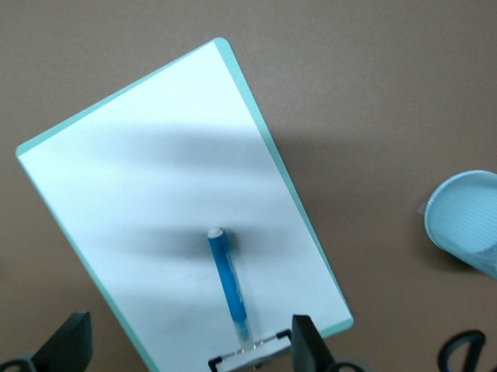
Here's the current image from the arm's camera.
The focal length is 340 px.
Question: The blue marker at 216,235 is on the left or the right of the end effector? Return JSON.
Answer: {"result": "right"}

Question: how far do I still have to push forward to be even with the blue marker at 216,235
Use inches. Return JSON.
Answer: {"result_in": 6.3}

